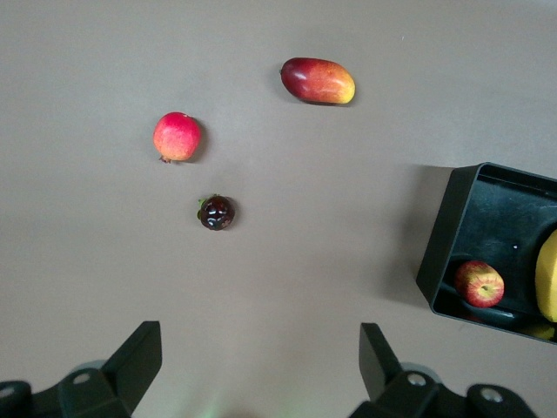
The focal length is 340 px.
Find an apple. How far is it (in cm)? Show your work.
Position in the image: (479, 282)
Endpoints: (464, 298), (493, 269)
Apparent size = √((493 - 464)² + (298 - 269)²) = 41 px
True size ≈ 6.6 cm
Distance from the camera = focal length × true size / apparent size = 340 × 6.6 / 41 = 54.7 cm
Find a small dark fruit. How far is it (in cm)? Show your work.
Position in the image: (218, 211)
Endpoints: (197, 212), (234, 212)
Apparent size = 234 - 197 = 37 px
True size ≈ 6.2 cm
Distance from the camera = focal length × true size / apparent size = 340 × 6.2 / 37 = 57.0 cm
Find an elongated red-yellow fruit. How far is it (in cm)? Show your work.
Position in the image: (316, 80)
Endpoints: (281, 77), (354, 83)
Apparent size = √((354 - 281)² + (83 - 77)²) = 73 px
True size ≈ 11.6 cm
Distance from the camera = focal length × true size / apparent size = 340 × 11.6 / 73 = 54.0 cm
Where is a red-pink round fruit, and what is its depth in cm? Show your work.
Position in the image: (177, 135)
Endpoints: (177, 112), (177, 160)
Apparent size = 160 - 112 = 48 px
True size ≈ 7.7 cm
Distance from the camera = focal length × true size / apparent size = 340 × 7.7 / 48 = 54.5 cm
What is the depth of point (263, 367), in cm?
66.3
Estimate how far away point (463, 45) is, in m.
0.551
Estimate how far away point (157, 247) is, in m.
0.637
